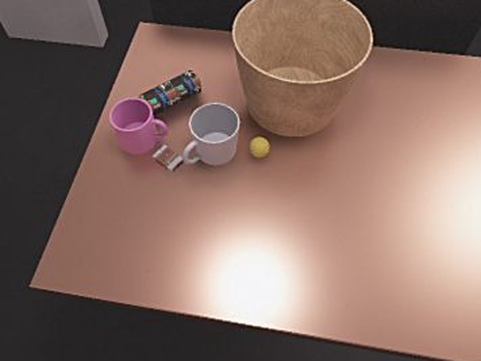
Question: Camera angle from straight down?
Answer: 30 degrees

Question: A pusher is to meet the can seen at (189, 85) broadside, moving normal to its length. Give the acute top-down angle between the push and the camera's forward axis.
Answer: 35 degrees

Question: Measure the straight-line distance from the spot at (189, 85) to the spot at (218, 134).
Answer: 122 mm

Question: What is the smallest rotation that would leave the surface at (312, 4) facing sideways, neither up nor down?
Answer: 6 degrees

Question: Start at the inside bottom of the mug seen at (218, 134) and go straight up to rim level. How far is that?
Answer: 84 mm

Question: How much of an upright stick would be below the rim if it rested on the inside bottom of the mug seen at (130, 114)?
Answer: 74 mm

